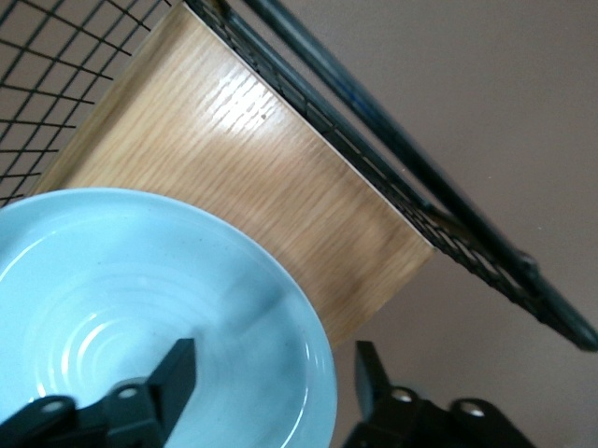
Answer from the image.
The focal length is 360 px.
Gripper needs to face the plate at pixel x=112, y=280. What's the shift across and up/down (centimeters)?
Left: 7.1 centimeters and up: 3.7 centimeters
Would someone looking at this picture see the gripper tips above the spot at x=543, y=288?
No
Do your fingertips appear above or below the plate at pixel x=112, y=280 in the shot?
Below
